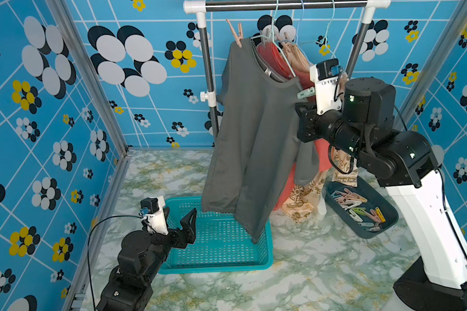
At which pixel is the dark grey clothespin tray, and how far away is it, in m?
(352, 205), 1.021 m
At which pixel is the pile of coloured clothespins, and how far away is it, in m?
(349, 201), 1.029 m
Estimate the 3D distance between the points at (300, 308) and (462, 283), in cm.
49.7
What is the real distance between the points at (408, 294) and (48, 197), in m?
0.917
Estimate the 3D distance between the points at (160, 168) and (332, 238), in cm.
73.4
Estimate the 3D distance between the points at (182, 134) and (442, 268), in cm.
102.7
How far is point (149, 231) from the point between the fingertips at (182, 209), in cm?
10.6
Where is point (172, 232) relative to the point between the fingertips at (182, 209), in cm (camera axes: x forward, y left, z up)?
-10.1, 0.5, -4.0
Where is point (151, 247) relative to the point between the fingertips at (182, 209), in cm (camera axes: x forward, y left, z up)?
-19.7, 2.2, -4.9
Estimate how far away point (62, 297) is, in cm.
86.1
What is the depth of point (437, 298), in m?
0.427
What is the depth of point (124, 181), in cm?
112.8
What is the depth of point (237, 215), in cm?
95.9
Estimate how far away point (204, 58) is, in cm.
74.1
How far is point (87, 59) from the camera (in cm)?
93.0
